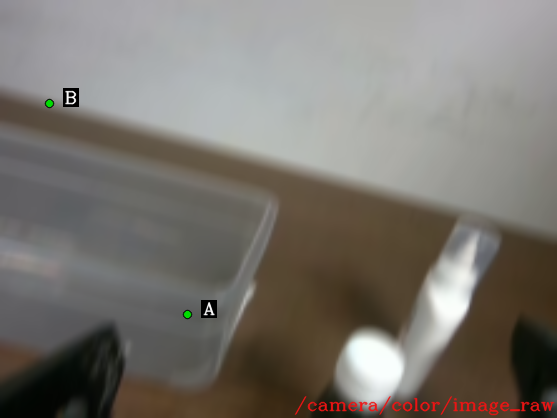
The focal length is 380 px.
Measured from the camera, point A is 22 cm away.
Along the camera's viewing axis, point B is 68 cm out.
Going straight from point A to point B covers 62 cm.
